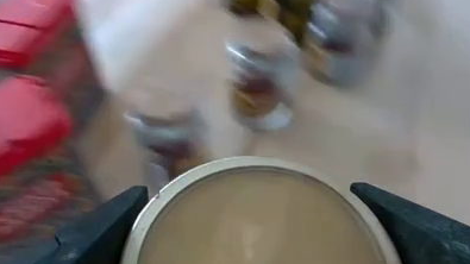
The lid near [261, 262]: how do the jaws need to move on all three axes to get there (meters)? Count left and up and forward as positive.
[-0.002, -0.001, -0.025]

